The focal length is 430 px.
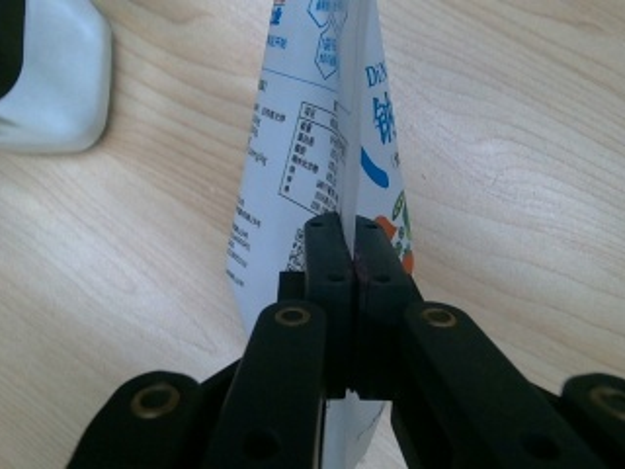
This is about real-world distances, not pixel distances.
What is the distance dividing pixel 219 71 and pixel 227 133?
0.031 metres

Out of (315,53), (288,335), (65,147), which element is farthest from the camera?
(65,147)

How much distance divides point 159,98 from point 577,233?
0.210 metres

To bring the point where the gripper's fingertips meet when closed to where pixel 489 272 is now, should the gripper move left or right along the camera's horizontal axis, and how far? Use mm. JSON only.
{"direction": "right", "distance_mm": 76}

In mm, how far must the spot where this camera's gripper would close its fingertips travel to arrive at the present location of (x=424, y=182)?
106

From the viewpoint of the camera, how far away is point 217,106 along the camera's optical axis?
0.674 feet

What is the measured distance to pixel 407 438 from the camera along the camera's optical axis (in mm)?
73

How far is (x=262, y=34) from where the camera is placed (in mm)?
206

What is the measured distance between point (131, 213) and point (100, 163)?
30mm

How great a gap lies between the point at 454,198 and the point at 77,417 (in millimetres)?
209

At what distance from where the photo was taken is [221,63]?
206mm

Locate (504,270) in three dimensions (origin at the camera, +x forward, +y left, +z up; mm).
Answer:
(201, -90, -17)

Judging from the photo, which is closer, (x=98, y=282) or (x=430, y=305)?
(x=430, y=305)

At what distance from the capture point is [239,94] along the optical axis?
20.5 centimetres

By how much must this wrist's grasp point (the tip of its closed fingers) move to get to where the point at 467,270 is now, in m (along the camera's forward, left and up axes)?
(0.088, -0.066, -0.010)

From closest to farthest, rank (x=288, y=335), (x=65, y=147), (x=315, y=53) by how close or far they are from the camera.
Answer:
1. (x=288, y=335)
2. (x=315, y=53)
3. (x=65, y=147)

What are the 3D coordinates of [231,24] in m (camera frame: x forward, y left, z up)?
(0.207, 0.040, 0.103)

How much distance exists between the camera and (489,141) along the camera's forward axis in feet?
0.665

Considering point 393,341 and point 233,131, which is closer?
point 393,341

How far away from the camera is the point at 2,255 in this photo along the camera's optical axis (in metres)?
0.204

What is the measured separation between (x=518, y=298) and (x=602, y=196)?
0.062 meters

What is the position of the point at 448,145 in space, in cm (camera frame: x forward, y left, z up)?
(20.3, -6.4, 4.2)

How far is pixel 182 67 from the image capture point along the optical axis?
20.6cm

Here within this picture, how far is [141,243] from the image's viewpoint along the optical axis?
20.3cm

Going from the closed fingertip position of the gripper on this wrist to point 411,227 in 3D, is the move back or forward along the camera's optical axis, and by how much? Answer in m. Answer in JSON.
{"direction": "forward", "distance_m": 0.089}

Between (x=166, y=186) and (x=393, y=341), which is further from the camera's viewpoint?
(x=166, y=186)

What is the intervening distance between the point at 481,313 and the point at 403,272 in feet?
0.444
